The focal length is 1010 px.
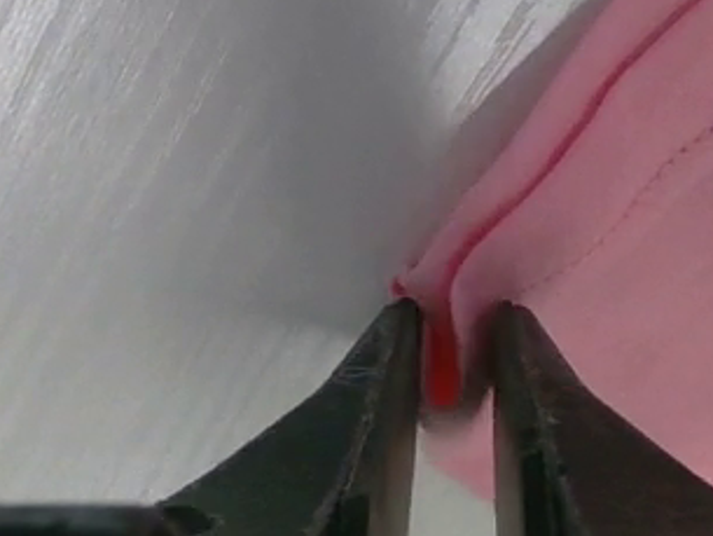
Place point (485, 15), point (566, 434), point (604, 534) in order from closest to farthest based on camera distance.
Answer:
point (604, 534)
point (566, 434)
point (485, 15)

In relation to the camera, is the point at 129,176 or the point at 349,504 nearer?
the point at 349,504

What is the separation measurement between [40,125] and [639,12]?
0.260 ft

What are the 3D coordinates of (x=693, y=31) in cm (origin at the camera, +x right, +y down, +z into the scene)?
(4.6, -3.2, 13.2)

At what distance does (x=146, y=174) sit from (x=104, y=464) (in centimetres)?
5.0

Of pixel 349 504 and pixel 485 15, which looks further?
pixel 485 15

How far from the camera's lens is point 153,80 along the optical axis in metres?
0.13

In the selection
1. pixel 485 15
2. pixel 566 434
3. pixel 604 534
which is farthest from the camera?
pixel 485 15

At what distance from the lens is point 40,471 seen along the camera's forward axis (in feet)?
0.53

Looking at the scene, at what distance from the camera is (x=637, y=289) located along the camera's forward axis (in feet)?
0.50

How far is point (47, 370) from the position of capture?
15.1cm

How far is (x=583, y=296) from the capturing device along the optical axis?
151mm

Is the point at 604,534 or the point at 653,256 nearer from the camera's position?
the point at 604,534

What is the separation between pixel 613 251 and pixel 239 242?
0.05m

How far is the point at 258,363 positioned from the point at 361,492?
72 mm

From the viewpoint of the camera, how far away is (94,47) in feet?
0.42

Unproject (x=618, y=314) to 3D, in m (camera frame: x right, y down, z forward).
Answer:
(0.041, 0.007, 0.153)

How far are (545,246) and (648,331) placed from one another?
24mm

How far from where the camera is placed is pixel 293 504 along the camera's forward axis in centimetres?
8.0

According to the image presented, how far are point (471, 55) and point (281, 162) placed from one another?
0.03m

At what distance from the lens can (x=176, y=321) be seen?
0.15m

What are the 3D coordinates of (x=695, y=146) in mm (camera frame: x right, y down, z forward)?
(48, -17, 139)

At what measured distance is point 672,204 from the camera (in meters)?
0.14
